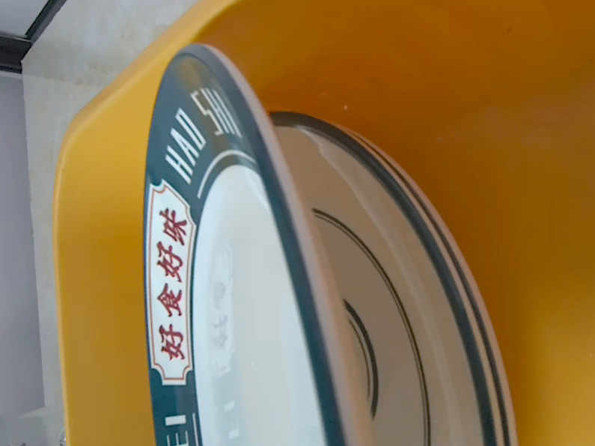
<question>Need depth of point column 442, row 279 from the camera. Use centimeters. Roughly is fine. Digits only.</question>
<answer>13</answer>
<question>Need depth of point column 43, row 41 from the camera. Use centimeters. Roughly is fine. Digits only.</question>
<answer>54</answer>
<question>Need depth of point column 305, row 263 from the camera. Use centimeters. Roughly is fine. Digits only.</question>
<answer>7</answer>
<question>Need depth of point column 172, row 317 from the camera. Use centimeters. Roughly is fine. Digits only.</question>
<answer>21</answer>
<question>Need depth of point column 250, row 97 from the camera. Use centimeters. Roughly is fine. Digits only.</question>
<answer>9</answer>
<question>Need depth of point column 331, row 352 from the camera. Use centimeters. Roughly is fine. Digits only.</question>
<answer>6</answer>
